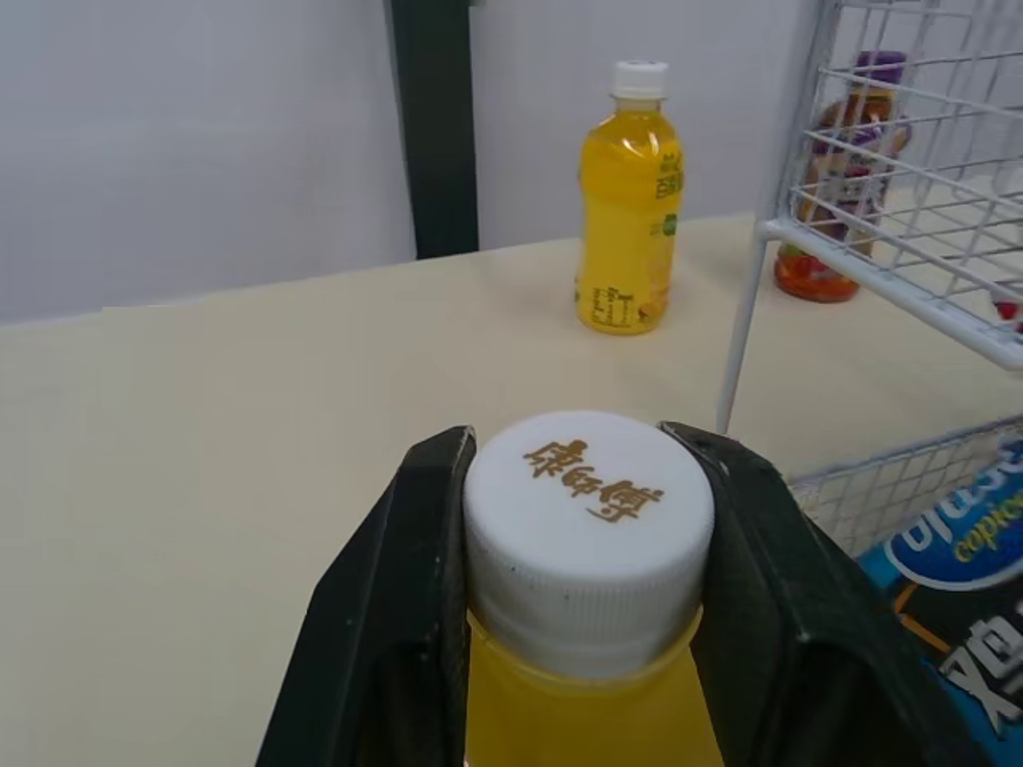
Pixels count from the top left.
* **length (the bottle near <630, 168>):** 15.8 centimetres
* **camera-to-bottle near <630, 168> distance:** 34.7 centimetres
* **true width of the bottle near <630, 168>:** 5.6 centimetres
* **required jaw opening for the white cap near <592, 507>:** 2.8 centimetres
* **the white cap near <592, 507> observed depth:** 7.4 centimetres
